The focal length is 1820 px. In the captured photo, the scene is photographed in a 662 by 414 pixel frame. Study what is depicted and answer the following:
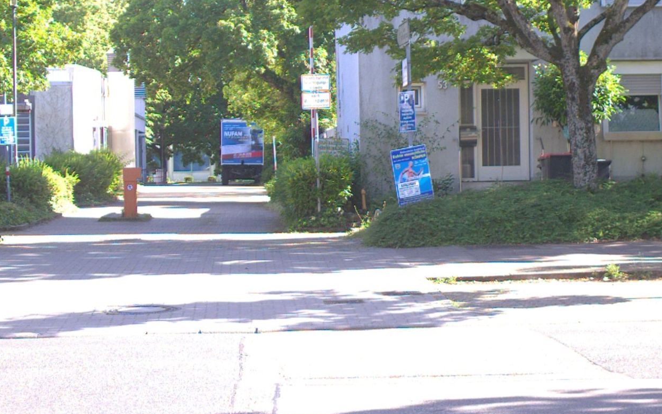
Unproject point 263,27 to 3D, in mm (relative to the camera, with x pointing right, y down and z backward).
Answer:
(-2240, -5941, -60834)

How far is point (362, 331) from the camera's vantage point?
647 inches

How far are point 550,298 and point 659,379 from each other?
728cm

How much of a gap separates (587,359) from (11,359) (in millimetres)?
4380

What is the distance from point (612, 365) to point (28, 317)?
714 centimetres

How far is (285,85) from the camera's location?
217 ft

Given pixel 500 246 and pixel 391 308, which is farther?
pixel 500 246

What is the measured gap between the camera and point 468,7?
30.2 meters

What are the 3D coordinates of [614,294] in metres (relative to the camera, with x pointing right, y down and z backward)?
(3.06, 0.93, -19.72)

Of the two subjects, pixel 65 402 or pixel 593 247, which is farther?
pixel 593 247

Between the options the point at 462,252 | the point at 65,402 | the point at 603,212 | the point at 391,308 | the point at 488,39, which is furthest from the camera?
the point at 488,39

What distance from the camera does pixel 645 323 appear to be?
16.9 m

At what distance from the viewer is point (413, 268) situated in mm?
22640

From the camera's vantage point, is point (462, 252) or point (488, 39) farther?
point (488, 39)

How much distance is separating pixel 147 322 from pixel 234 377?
5.08 meters

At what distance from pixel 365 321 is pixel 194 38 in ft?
132

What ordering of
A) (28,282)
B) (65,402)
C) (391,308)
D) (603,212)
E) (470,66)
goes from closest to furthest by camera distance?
(65,402), (391,308), (28,282), (603,212), (470,66)

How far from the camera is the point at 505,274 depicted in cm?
2148

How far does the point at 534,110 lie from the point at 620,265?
15579 mm

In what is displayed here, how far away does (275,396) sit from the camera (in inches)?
450

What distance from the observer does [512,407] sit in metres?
10.8

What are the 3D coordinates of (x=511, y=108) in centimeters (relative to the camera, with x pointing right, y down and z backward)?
(375, -202, -3794)

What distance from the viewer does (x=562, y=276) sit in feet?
70.5
